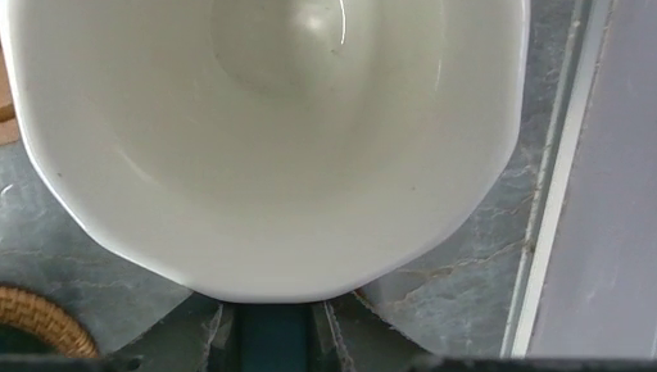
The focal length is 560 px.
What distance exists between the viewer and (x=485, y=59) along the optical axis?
0.09 m

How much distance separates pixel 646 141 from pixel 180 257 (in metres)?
0.24

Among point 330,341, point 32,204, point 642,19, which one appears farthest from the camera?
point 642,19

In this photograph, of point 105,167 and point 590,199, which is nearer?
point 105,167

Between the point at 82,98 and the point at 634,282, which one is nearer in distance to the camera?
the point at 82,98

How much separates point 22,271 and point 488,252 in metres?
0.22

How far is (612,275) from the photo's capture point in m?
0.28

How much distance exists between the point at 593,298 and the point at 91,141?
0.28m

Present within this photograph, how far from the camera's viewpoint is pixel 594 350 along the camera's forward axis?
0.29m

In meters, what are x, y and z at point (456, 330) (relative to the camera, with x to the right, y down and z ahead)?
(0.064, 0.073, 0.286)

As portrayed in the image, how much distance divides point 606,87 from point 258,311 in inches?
8.92

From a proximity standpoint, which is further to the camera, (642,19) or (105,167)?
(642,19)

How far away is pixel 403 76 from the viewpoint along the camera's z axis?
0.11 metres

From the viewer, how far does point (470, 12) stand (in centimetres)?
9.2

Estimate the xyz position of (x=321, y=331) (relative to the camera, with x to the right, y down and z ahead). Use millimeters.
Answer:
(-1, 23, 89)

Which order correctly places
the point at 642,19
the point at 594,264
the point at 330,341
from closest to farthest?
the point at 330,341 < the point at 642,19 < the point at 594,264

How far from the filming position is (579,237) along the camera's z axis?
285 mm

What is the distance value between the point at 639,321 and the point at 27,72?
0.903 ft

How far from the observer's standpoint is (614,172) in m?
0.28

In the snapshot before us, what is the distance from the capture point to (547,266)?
289mm

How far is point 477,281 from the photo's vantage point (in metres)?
0.28

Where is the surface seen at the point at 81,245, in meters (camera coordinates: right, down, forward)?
(-0.111, 0.027, 0.240)
